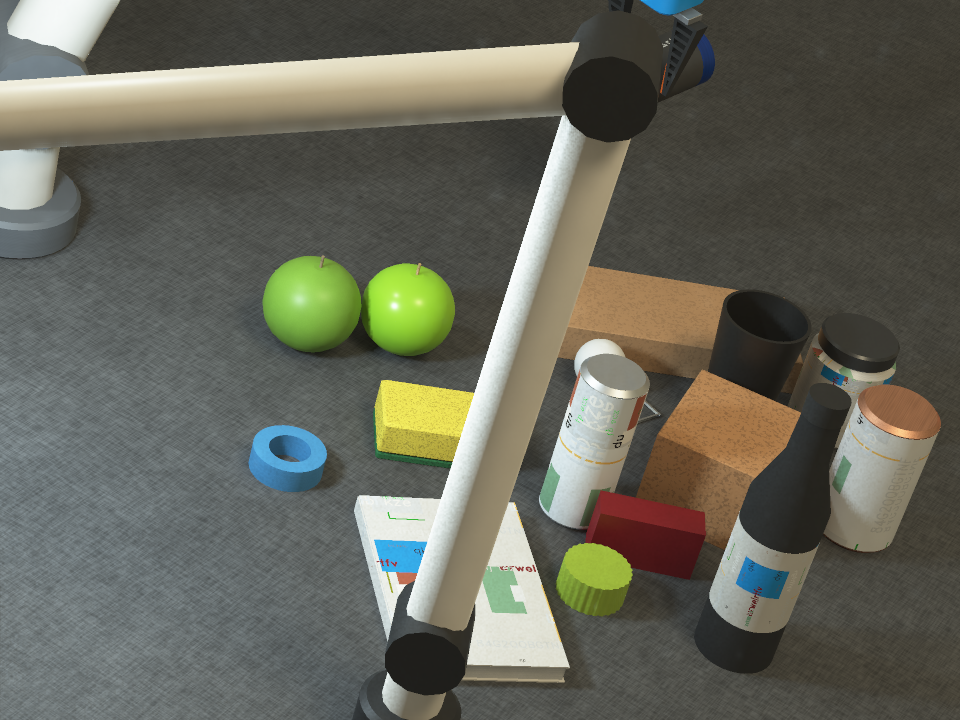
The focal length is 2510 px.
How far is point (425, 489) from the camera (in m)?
1.90
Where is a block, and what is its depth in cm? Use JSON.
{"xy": [648, 533], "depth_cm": 186.4}
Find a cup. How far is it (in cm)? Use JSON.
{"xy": [758, 341], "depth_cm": 197.3}
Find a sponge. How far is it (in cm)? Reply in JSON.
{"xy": [419, 423], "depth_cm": 191.0}
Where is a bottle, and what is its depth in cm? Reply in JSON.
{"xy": [773, 542], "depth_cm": 174.5}
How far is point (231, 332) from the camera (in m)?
2.01
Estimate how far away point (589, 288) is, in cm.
212.3
